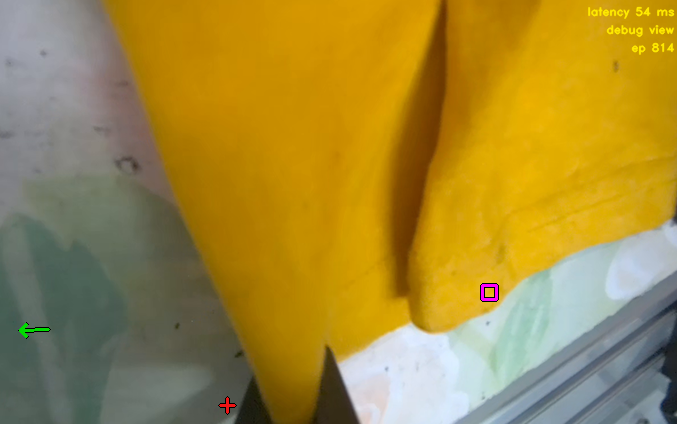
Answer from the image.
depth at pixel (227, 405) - 0.099 metres.
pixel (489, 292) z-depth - 0.106 metres.
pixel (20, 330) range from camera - 0.068 metres.
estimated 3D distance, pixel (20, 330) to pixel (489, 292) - 0.103 metres.
